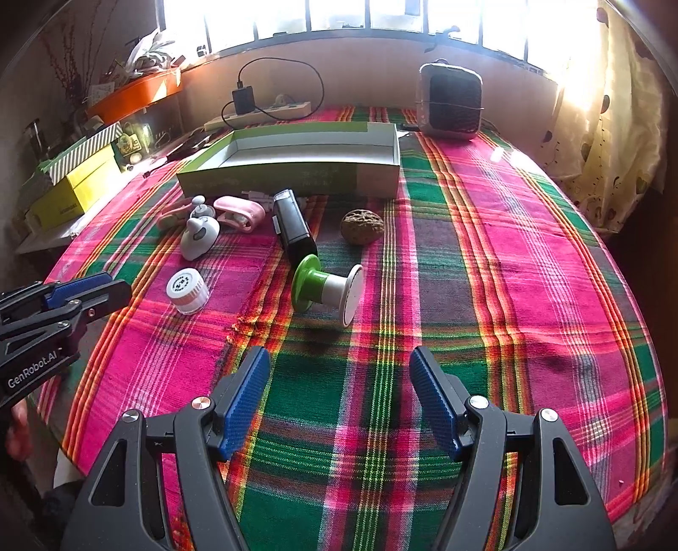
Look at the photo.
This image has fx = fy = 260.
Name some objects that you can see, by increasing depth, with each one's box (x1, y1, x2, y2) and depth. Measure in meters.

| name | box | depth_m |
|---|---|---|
| green and white spool | [292, 255, 364, 327] | 0.135 |
| white plastic bottle cap | [166, 268, 210, 315] | 0.145 |
| black rectangular device | [272, 189, 318, 270] | 0.157 |
| brown walnut | [341, 209, 384, 245] | 0.171 |
| green open cardboard box | [178, 122, 400, 198] | 0.300 |
| black and white speaker | [417, 60, 483, 140] | 0.307 |
| white power strip | [204, 102, 312, 132] | 0.461 |
| black power adapter | [232, 83, 256, 115] | 0.463 |

